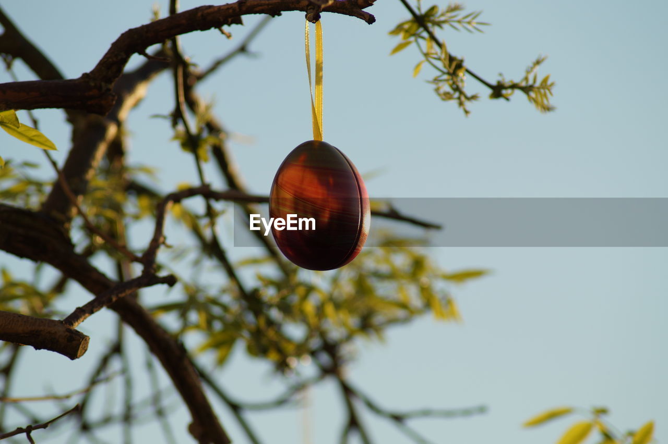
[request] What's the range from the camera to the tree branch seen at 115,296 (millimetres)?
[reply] 427 millimetres or so.
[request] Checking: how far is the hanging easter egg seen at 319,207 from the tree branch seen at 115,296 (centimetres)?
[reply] It comes to 10.0 centimetres.
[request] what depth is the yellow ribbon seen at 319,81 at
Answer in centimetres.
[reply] Estimated at 43.7 centimetres.
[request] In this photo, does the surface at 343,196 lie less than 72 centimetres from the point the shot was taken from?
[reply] yep
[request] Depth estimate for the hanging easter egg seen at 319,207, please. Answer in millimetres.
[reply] Approximately 433 millimetres.
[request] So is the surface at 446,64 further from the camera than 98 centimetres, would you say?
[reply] nope
